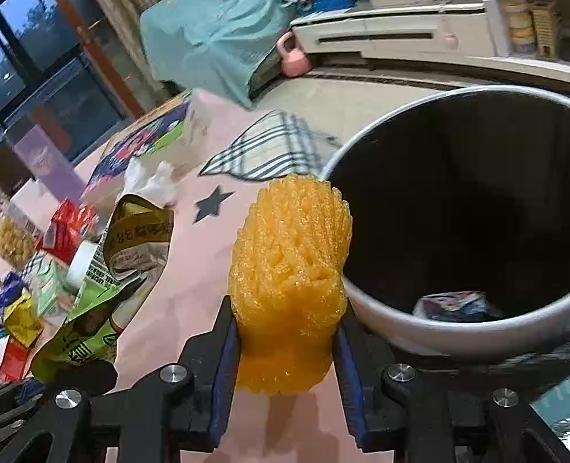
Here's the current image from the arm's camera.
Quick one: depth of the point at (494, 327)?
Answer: Looks like 11.3 centimeters.
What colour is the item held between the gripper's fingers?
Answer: Orange-yellow.
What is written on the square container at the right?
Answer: The container is round, not square.
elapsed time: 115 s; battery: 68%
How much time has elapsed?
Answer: 115 seconds.
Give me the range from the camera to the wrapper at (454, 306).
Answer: The camera is 27.7 centimeters from the wrapper at (454, 306).
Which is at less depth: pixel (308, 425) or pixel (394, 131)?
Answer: Pixel (308, 425), by the look of it.
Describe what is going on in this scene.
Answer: A gripper with black fingers is holding an upright, bumpy item over a pale surface. A large round container with a light rim and a dark inside stands on the right, and a jumble of colourful packets and other items lies on the left. Some cloth and more household items can be seen in the background.
